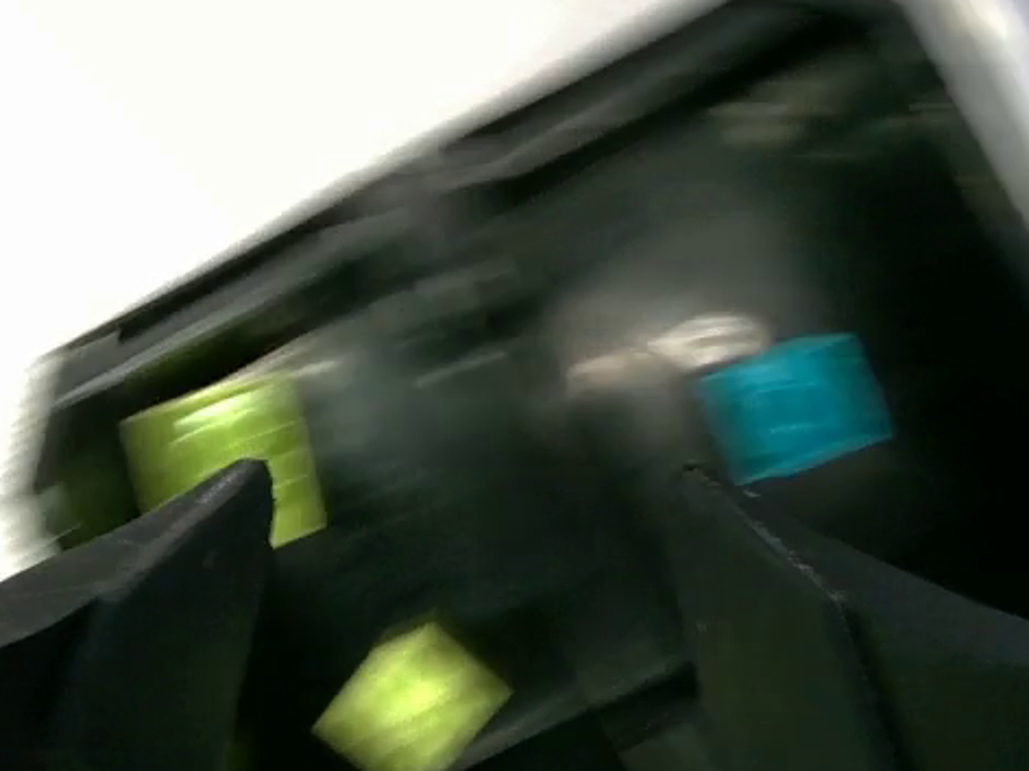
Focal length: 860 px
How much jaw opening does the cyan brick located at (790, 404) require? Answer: Around 2.0 in.
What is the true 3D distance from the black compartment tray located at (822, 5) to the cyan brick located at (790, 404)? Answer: Around 4.3 in.
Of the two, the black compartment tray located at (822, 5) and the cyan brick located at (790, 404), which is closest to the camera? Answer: The black compartment tray.
